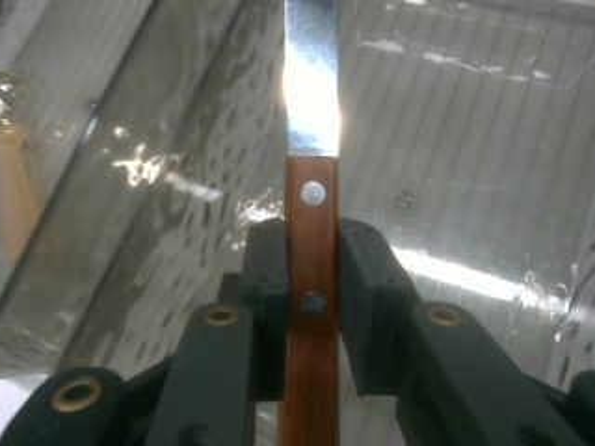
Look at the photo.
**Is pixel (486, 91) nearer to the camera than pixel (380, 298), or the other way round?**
pixel (380, 298)

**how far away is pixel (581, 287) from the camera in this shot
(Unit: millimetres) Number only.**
167

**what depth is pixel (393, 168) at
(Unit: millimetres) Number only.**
195

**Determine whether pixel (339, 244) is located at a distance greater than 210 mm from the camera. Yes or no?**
No

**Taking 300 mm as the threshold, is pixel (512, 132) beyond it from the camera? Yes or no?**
No

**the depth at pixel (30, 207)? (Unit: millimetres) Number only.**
206

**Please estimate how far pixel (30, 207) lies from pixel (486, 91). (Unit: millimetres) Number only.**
240

